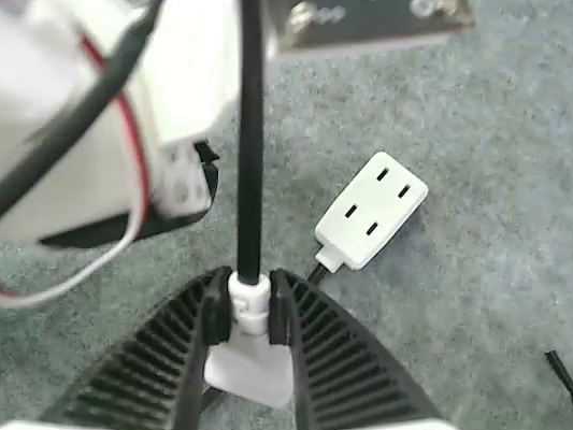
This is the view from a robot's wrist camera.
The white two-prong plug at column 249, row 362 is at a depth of 142 mm.
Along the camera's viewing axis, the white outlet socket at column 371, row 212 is 226 mm out.
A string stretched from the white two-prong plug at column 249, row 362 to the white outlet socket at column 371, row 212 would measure 107 mm.
